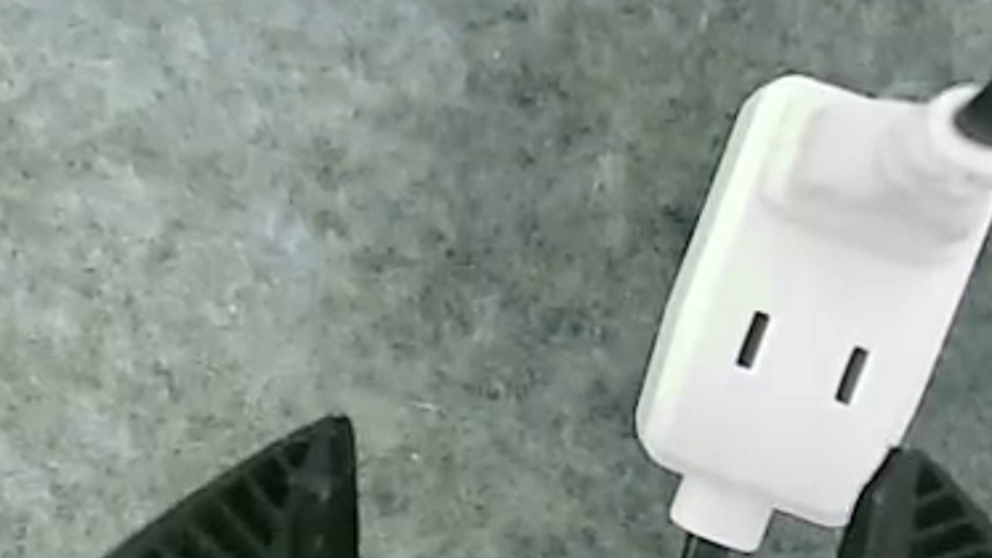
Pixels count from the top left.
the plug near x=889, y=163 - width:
3.2 cm
